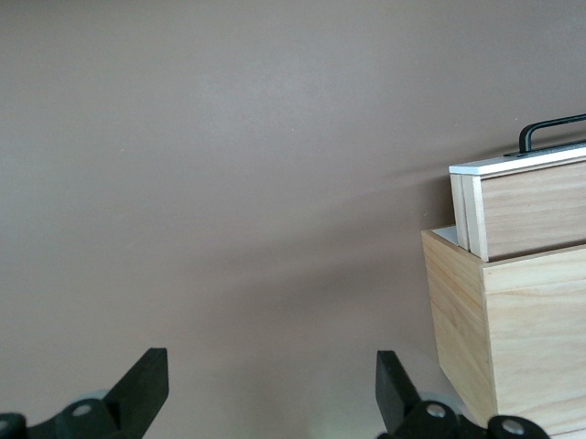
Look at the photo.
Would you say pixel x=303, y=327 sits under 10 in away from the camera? no
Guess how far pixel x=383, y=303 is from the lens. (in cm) Somewhere near 61.6 cm.
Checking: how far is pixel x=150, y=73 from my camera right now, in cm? About 54.2 cm from the camera.
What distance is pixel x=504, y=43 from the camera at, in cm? It's about 53.4 cm away.
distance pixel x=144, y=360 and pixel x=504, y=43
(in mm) That's roughly 637 mm.
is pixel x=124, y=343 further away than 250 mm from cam yes
